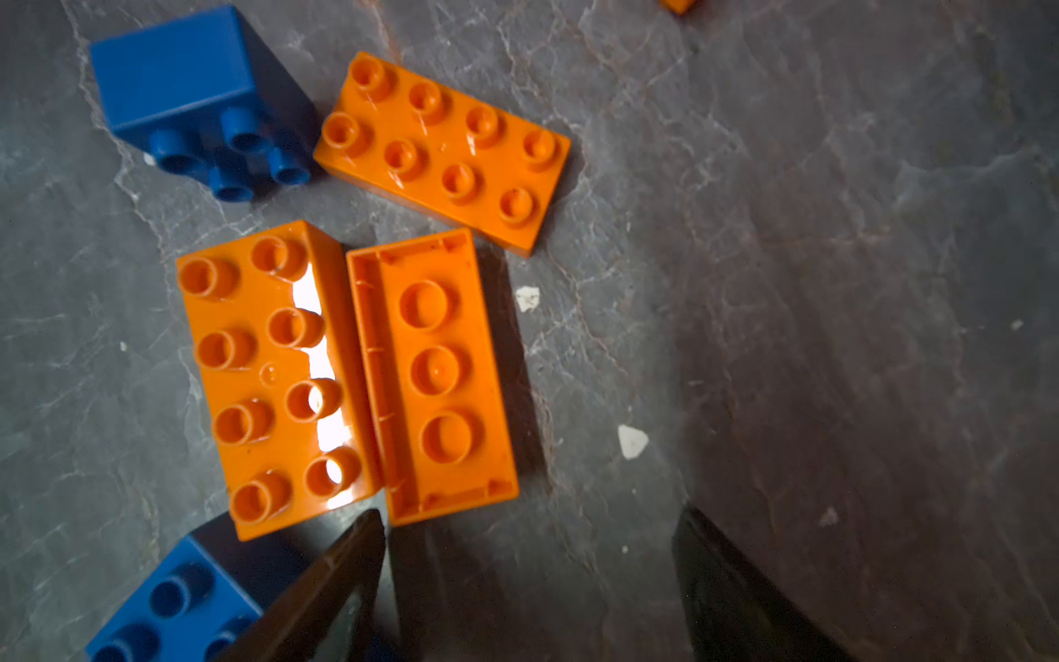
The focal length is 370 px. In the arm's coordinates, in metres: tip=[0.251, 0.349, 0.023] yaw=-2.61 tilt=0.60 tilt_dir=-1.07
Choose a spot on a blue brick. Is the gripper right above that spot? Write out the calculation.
Blue brick: at (204, 100)
Spot straight below the gripper: (518, 519)
Offset right in the image ≈ -0.068 m
Offset up in the image ≈ 0.092 m
Image right, in the arm's axes = (cos(yaw), sin(yaw)) = (cos(-2.61), sin(-2.61)) = (-0.862, -0.507)
Image up, in the arm's axes = (-sin(yaw), cos(yaw)) = (0.507, -0.862)
Move = offset right × image right + offset up × image up = -0.068 × (-0.862, -0.507) + 0.092 × (0.507, -0.862) = (0.105, -0.045) m
Target = tip + move = (0.251, 0.349) + (0.105, -0.045) = (0.356, 0.304) m
Distance to move = √(0.105² + (-0.045)²) = 0.114 m
Lined up (within 0.02 m)? 0.114 ≥ 0.02, so no
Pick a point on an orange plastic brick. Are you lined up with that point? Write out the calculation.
Orange plastic brick: at (413, 141)
Spot straight below the gripper: (518, 519)
Offset right in the image ≈ -0.028 m
Offset up in the image ≈ 0.096 m
Image right, in the arm's axes = (cos(yaw), sin(yaw)) = (cos(-2.61), sin(-2.61)) = (-0.862, -0.507)
Image up, in the arm's axes = (-sin(yaw), cos(yaw)) = (0.507, -0.862)
Move = offset right × image right + offset up × image up = -0.028 × (-0.862, -0.507) + 0.096 × (0.507, -0.862) = (0.073, -0.069) m
Target = tip + move = (0.251, 0.349) + (0.073, -0.069) = (0.324, 0.280) m
Distance to move = √(0.073² + (-0.069)²) = 0.100 m
Lined up (within 0.02 m)? 0.100 ≥ 0.02, so no
